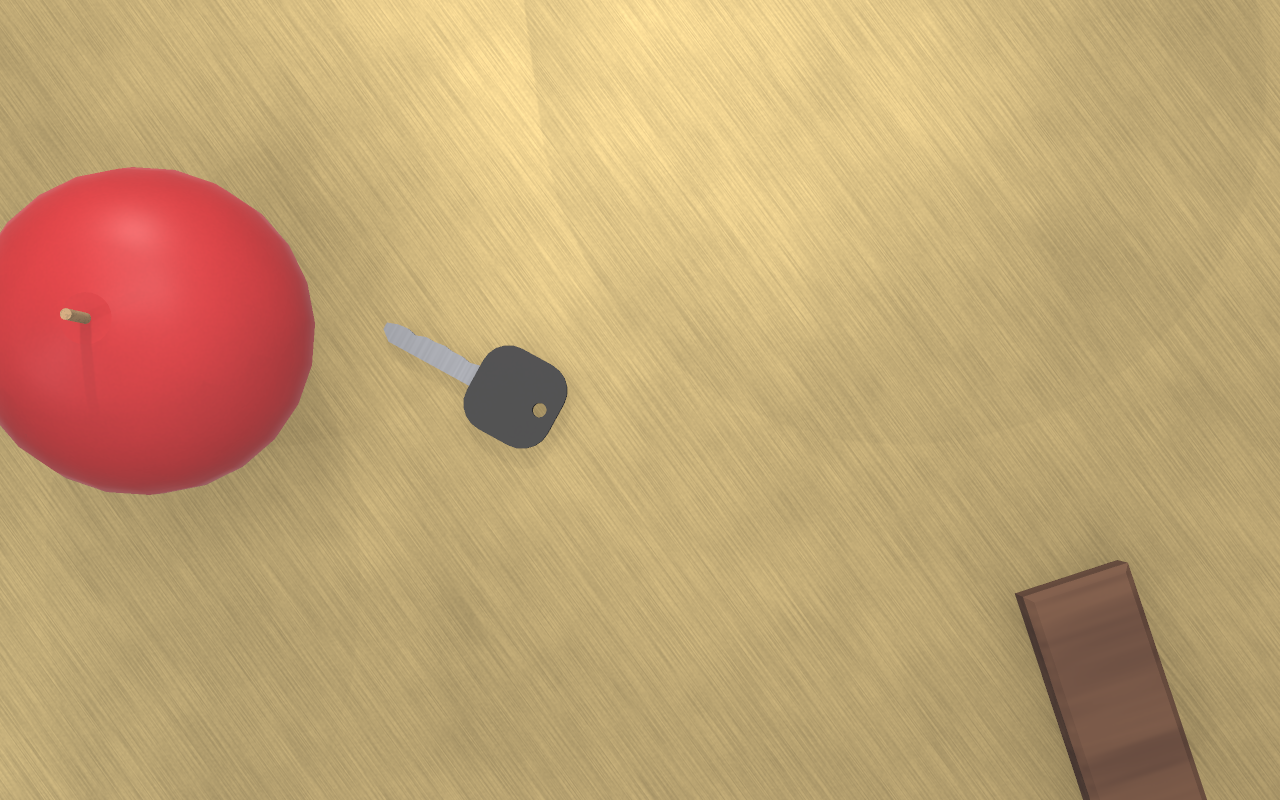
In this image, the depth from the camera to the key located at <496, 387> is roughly 36.7 cm.
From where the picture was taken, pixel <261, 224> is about 32.7 cm away.
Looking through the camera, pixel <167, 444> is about 30.8 cm away.
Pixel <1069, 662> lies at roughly 35.6 cm from the camera.
